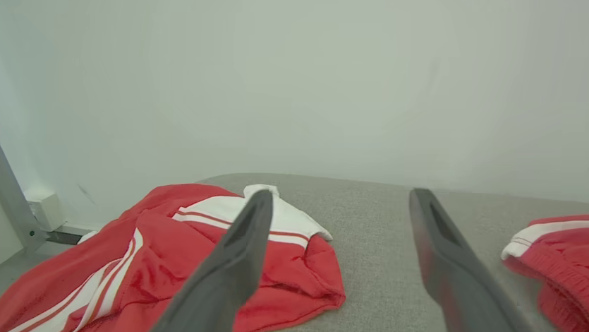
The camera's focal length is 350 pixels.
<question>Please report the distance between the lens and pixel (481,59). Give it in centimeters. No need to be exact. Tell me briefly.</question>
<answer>Looking through the camera, pixel (481,59) is about 48 cm away.</answer>
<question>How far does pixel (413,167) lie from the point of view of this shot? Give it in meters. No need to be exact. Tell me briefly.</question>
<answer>Pixel (413,167) lies at roughly 0.57 m from the camera.</answer>
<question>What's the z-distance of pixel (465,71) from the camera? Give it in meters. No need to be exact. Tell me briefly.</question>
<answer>The camera sees pixel (465,71) at a depth of 0.49 m.</answer>
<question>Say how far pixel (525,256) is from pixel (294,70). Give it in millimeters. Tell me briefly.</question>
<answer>distance from pixel (525,256) to pixel (294,70) is roughly 449 mm</answer>
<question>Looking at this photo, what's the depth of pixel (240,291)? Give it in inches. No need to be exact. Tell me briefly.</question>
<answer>Relative to the camera, pixel (240,291) sits at a depth of 3 in.</answer>
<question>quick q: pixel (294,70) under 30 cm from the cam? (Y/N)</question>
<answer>N</answer>
